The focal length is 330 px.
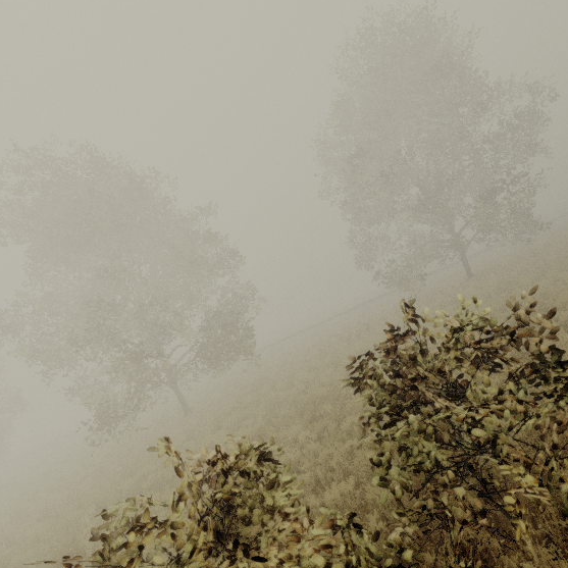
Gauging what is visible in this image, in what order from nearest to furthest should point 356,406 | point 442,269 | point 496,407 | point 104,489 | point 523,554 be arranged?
point 496,407
point 523,554
point 356,406
point 104,489
point 442,269

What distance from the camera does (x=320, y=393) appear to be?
12.1 meters

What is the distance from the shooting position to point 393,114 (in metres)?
21.3

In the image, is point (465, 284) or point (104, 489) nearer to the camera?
point (104, 489)

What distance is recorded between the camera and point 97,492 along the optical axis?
1213 cm

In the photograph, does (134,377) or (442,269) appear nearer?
(134,377)

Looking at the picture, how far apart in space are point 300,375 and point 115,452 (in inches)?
462

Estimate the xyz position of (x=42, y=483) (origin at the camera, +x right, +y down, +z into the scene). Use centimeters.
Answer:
(-1381, 1146, 1869)

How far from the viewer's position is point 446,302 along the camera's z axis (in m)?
18.6

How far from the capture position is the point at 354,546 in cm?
320

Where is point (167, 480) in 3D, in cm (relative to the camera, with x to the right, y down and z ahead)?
(-400, 680, 1120)

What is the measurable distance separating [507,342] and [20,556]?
1326 centimetres

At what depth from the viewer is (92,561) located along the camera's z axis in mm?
2672

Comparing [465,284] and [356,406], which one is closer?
[356,406]

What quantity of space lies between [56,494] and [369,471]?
50.0 feet

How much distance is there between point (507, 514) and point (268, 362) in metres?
24.0

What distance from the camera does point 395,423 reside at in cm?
371

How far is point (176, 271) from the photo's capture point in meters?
22.2

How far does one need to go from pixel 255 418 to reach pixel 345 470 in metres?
6.89

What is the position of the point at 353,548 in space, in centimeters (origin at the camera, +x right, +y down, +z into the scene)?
(69, 264, 322)

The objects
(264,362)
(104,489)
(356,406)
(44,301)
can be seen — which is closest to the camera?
(356,406)

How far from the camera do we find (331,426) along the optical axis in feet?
27.7
